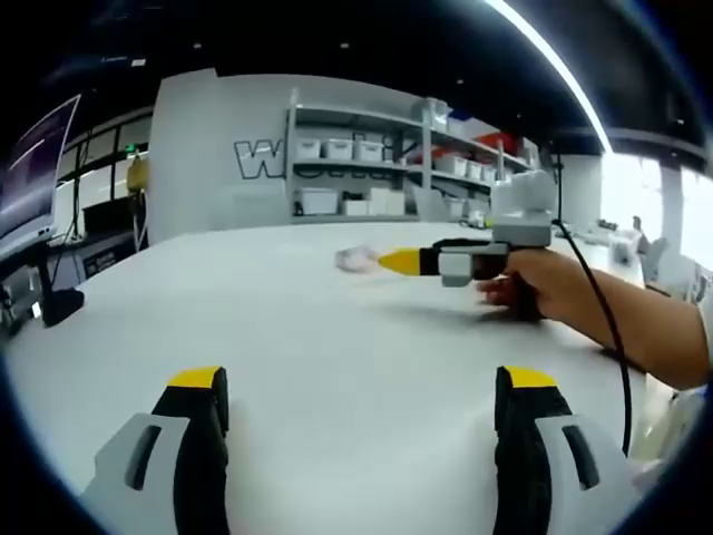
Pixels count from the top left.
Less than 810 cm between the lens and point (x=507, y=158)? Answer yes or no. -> Yes
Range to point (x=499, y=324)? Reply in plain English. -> Estimated at 20.3 cm.
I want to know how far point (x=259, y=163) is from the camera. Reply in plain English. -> Around 232.2 cm.
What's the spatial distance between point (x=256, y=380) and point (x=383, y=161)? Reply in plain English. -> Estimated: 327.9 cm.
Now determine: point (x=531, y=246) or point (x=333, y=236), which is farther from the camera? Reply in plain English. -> Point (x=333, y=236) is further.
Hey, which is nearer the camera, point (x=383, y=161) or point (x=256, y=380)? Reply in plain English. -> Point (x=256, y=380) is the nearer one.
